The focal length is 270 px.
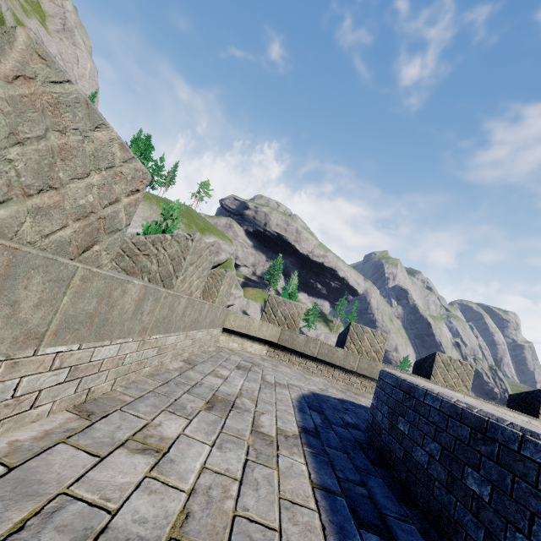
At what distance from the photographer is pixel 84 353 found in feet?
6.65

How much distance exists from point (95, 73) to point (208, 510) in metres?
93.8

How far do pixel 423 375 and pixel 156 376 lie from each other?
9338 millimetres

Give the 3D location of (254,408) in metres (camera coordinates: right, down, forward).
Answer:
(-0.21, 1.83, 3.57)

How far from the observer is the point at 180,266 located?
4.10m

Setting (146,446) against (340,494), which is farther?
(340,494)

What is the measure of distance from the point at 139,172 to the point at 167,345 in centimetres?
234

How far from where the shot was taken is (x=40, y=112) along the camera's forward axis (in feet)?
4.70

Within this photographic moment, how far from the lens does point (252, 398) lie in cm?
394

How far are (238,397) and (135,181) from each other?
298cm

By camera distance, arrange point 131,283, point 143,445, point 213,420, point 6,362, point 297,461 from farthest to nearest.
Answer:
point 213,420 → point 297,461 → point 131,283 → point 143,445 → point 6,362

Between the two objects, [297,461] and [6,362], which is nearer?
[6,362]

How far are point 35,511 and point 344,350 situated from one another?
28.0 feet

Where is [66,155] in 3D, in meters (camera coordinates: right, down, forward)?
(-1.25, -0.70, 1.65)

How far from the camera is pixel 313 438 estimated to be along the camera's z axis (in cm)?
324

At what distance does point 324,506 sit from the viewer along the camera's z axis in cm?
196

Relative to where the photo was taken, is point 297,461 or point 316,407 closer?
point 297,461

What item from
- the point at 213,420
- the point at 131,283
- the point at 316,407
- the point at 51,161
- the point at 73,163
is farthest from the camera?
the point at 316,407

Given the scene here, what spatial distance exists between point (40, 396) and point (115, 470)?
0.68 m

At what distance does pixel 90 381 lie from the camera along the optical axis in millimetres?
2211

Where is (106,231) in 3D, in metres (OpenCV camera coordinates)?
(-1.34, -0.32, 2.20)

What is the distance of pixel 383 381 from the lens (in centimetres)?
397

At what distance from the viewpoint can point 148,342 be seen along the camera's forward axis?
3.07 m
